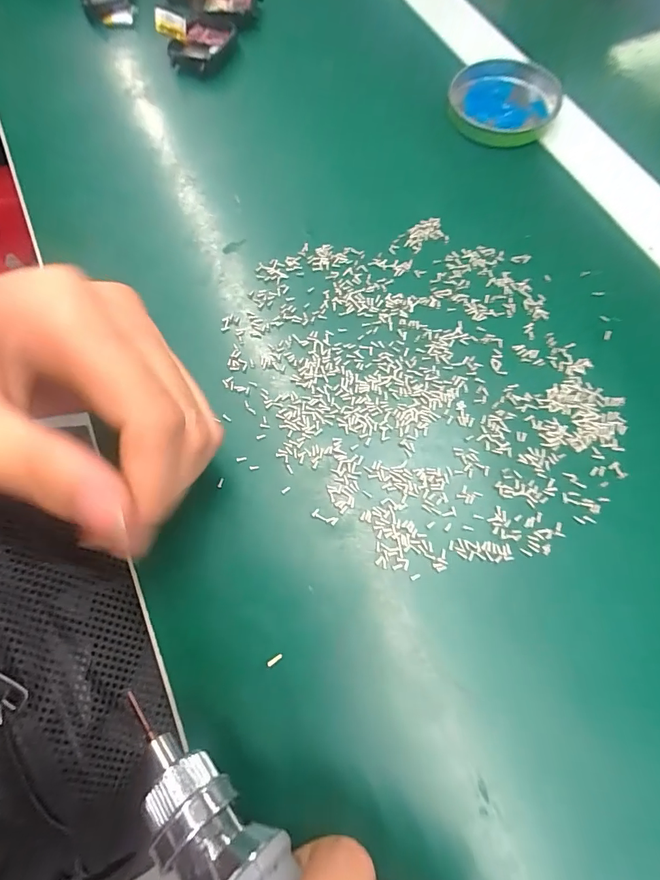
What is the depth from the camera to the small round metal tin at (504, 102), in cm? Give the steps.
Opposite edges: (447, 101), (562, 101)
Real size across the view ≈ 7.0 cm
Size in pixels = 562 - 447 = 115 px
Focal length ≈ 420 px
Distance = focal length * real size / size in pixels = 420 * 7.0 / 115 = 25.6 cm
